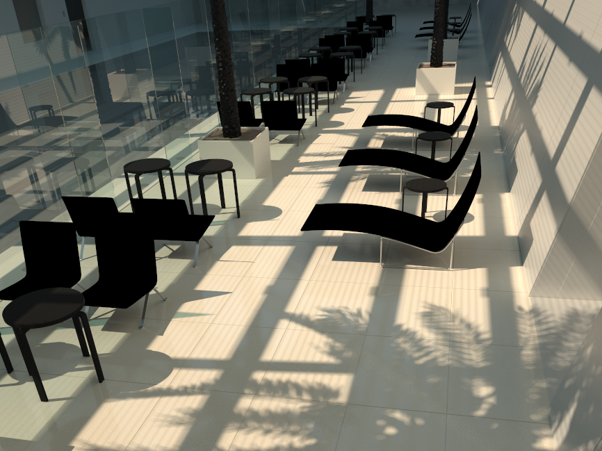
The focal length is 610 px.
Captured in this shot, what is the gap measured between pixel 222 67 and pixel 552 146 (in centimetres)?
559

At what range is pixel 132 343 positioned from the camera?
604cm

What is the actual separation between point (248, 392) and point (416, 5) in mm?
44115

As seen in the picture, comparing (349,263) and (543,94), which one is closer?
(349,263)

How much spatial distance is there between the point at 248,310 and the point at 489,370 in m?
2.62

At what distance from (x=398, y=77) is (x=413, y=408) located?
16.2 m

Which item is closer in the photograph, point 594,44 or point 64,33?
point 594,44

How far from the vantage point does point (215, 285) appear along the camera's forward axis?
719 cm

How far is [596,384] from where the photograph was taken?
13.1ft

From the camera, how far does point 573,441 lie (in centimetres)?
402

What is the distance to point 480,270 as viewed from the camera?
23.6 feet

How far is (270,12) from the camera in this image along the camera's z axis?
58.4ft

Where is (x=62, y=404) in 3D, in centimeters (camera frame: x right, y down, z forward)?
(-210, 155, 514)

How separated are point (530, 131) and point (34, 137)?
691 cm

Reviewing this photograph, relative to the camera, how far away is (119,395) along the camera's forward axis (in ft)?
17.1

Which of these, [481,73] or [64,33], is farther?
[481,73]

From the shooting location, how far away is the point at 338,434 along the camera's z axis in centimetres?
459

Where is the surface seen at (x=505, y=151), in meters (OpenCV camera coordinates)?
(3.68, -1.29, 11.45)

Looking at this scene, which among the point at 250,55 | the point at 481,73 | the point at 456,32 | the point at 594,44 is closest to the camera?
the point at 594,44

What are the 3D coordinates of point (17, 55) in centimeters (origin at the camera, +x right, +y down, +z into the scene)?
(-330, -192, 760)

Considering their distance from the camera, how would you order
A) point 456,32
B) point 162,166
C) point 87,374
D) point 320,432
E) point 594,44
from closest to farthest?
point 320,432, point 87,374, point 594,44, point 162,166, point 456,32

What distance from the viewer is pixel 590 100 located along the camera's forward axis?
21.7 feet

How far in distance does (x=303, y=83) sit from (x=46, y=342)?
14.8m
